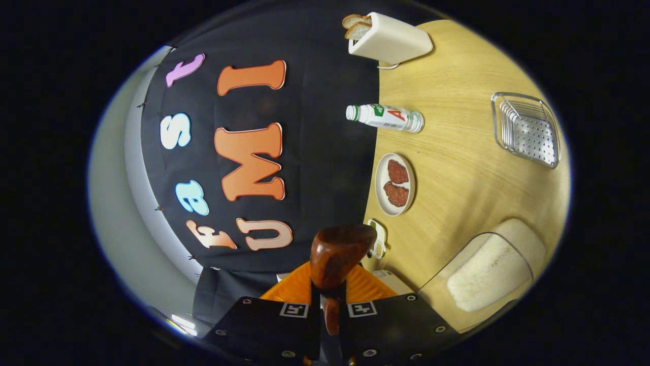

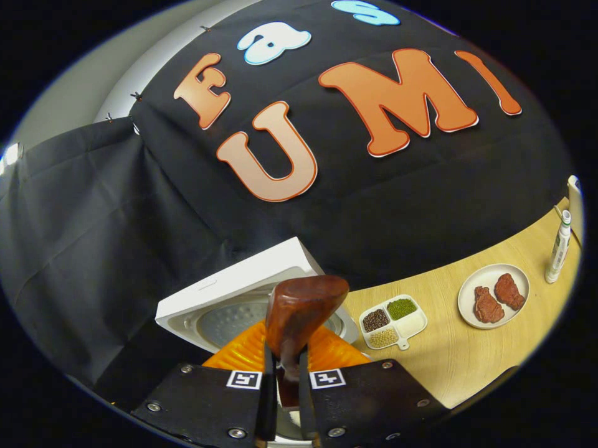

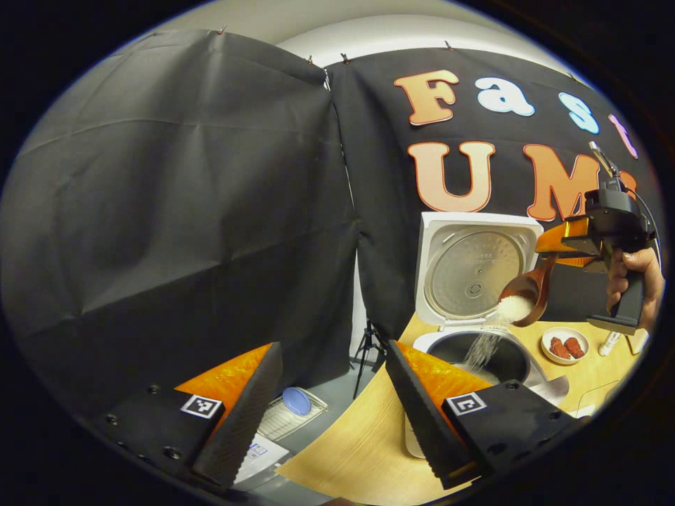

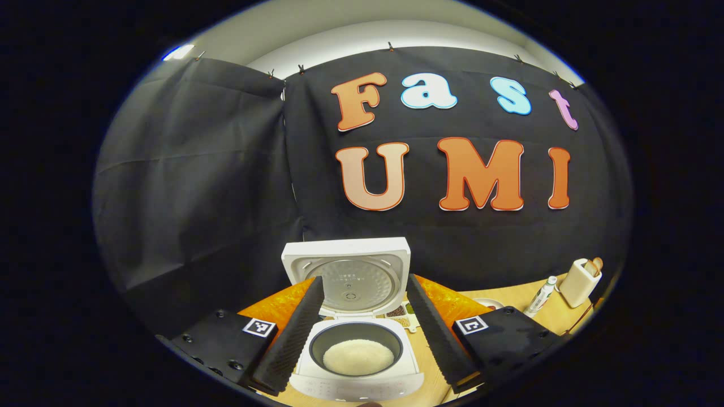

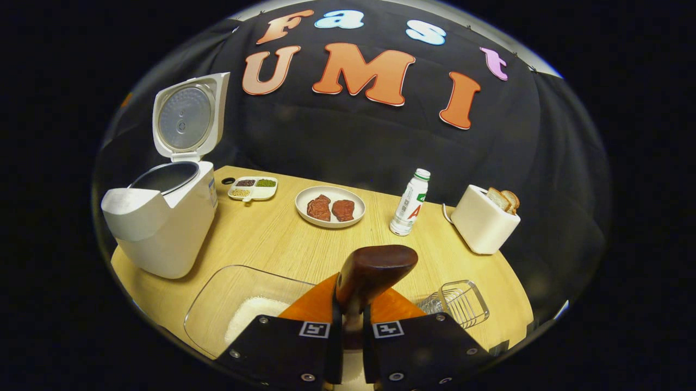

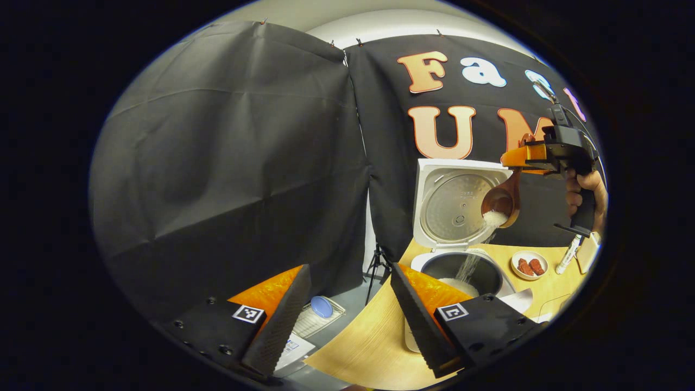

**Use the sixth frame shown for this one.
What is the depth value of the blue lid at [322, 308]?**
roughly 100.4 centimeters

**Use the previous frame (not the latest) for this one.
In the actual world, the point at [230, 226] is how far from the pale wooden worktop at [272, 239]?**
roughly 13.1 centimeters

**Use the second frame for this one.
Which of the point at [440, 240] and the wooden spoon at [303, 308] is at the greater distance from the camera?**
the point at [440, 240]

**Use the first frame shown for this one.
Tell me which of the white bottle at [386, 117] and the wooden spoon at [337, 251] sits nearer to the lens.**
the wooden spoon

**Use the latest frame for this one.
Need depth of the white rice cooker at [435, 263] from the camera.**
roughly 36.8 centimeters

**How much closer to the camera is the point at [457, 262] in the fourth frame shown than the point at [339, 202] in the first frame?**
16.9 centimeters

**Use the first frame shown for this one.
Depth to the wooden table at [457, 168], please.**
roughly 25.1 centimeters

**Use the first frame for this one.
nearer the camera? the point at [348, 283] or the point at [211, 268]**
the point at [348, 283]

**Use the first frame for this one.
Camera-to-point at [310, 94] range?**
roughly 54.9 centimeters

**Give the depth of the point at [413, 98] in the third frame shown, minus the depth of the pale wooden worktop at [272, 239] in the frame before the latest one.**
34.6 centimeters

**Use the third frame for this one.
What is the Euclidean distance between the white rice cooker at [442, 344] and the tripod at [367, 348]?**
roughly 106.6 centimeters

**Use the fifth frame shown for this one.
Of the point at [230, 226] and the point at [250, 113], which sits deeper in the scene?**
the point at [250, 113]

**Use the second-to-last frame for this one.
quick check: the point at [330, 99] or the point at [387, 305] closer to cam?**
the point at [387, 305]

